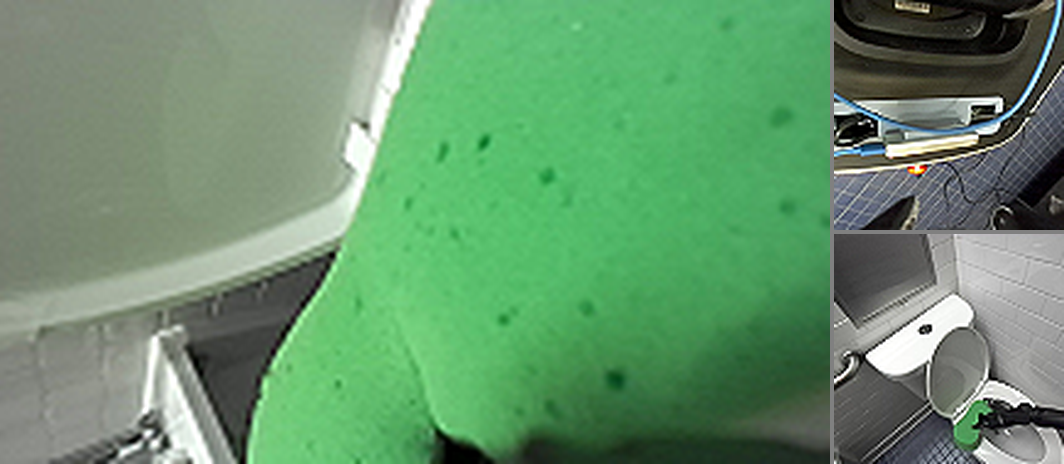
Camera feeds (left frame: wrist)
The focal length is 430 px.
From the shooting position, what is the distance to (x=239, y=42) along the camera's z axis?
146 millimetres

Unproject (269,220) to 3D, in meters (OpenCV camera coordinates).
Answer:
(-0.059, -0.007, 0.191)

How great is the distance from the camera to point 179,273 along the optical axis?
177mm

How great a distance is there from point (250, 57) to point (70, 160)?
6.9cm

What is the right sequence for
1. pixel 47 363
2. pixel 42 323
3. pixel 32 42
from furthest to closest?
pixel 47 363 → pixel 42 323 → pixel 32 42

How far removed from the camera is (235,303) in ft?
2.408

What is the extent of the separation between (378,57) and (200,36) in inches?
2.44

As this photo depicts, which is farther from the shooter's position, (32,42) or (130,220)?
(130,220)

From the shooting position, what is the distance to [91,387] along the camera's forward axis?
2.180ft

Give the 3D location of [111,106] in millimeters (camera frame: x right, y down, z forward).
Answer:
(-95, -43, 140)

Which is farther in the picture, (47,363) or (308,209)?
(47,363)

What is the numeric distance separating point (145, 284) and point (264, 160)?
0.225 ft

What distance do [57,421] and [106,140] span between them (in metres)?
0.760

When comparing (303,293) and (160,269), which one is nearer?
(160,269)

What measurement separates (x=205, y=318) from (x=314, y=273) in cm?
19.7

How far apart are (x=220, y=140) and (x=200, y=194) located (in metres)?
0.025

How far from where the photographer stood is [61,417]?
2.197 ft

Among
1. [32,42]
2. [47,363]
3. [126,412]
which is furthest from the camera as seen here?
[126,412]

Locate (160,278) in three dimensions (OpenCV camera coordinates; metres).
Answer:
(-0.098, 0.017, 0.174)

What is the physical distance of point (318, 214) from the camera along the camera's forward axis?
0.640ft

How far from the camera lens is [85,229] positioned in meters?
0.159

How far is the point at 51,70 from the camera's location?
0.128 meters

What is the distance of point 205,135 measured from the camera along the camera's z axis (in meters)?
0.159
